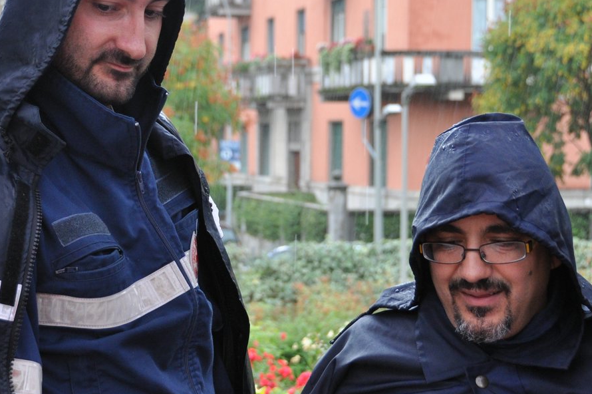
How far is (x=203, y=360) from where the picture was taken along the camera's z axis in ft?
8.46

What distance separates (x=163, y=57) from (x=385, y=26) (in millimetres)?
19248

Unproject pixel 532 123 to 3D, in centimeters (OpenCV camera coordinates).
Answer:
(385, -120, 1663)

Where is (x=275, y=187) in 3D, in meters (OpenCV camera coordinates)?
(-0.58, -0.27, 28.41)

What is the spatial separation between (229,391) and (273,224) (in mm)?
21092

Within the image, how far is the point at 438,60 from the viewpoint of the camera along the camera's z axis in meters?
20.0

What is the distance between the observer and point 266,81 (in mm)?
26631

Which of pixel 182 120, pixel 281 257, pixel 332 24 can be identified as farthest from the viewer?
pixel 332 24

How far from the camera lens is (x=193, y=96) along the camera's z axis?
16653 millimetres

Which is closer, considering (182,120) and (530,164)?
(530,164)

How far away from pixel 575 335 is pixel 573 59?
13.5m

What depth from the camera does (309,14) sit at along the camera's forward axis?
2609cm

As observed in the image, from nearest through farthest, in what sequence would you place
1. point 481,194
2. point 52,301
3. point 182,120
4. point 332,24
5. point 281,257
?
point 52,301
point 481,194
point 281,257
point 182,120
point 332,24

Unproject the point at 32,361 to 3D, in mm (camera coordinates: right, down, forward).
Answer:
(-570, 356, 2130)

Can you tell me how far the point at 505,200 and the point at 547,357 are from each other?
0.45m

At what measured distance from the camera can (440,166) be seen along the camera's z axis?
2.87 meters

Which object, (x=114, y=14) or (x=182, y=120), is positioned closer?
(x=114, y=14)

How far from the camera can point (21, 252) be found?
7.03 feet

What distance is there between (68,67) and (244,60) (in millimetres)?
27627

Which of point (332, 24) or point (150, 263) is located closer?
point (150, 263)

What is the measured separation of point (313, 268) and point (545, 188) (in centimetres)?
1035

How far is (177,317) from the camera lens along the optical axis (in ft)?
7.94

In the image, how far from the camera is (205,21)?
2211 cm
